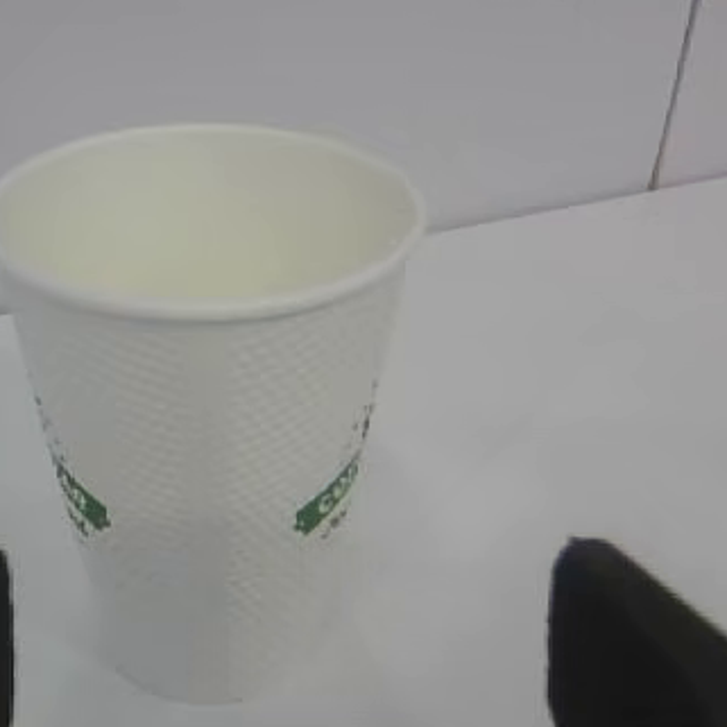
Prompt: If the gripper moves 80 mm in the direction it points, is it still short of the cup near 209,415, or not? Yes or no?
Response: yes

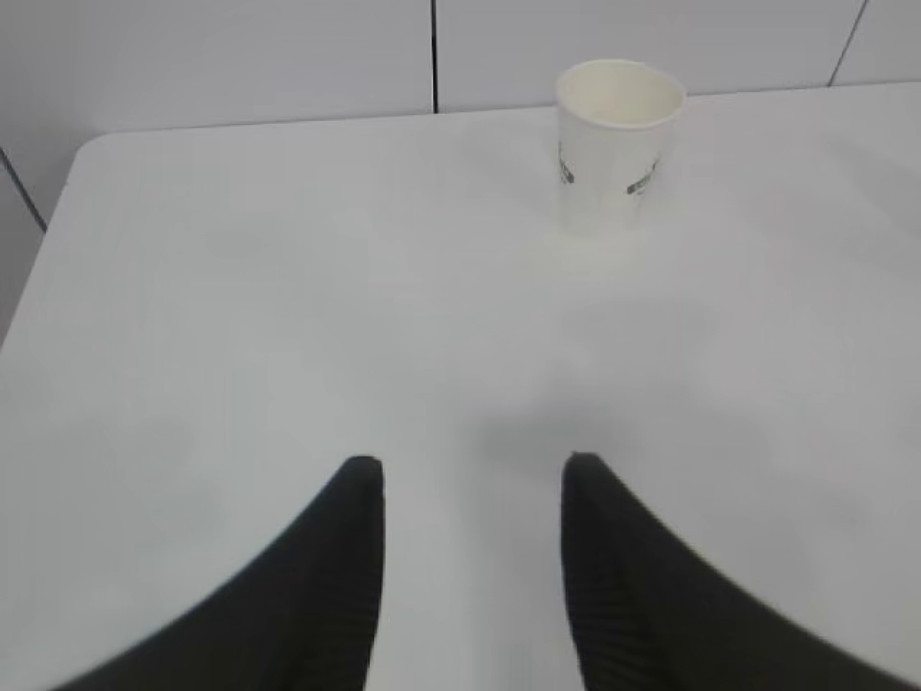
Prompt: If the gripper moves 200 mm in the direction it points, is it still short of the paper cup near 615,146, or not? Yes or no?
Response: yes

